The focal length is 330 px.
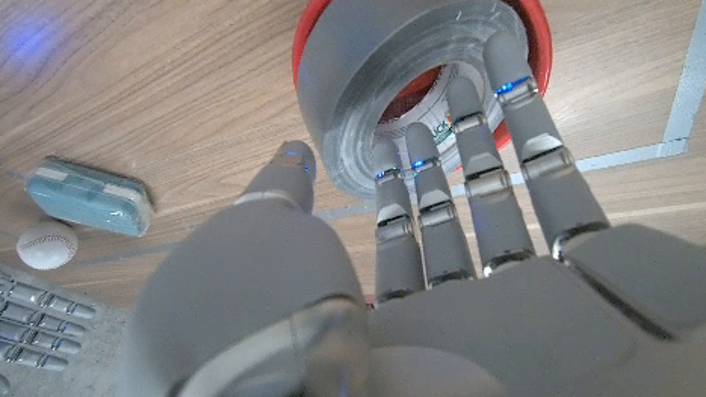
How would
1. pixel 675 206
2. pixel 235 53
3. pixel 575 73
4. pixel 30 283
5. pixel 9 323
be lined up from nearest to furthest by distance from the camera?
pixel 575 73
pixel 235 53
pixel 675 206
pixel 9 323
pixel 30 283

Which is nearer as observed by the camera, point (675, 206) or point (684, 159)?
point (684, 159)

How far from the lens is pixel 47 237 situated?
55.2 cm

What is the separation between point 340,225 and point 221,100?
0.223 metres

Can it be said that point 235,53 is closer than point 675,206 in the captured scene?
Yes

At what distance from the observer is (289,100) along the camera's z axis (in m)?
0.310

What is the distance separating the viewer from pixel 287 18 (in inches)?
9.84

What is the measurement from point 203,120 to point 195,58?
0.070 m

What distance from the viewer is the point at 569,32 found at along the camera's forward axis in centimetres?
22.6

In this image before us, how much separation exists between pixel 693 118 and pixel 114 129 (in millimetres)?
552

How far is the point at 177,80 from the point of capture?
0.312 meters

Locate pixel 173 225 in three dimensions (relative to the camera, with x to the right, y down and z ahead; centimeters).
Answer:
(-28.2, 3.9, 54.5)

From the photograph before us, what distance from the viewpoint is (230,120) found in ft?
1.120

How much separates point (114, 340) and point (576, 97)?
1.236m

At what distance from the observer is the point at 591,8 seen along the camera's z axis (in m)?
0.211

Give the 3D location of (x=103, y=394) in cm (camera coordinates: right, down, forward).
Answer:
(-69.5, 50.5, 98.1)

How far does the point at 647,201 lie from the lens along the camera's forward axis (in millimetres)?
347

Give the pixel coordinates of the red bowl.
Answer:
[535,14]

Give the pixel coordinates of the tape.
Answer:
[407,59]
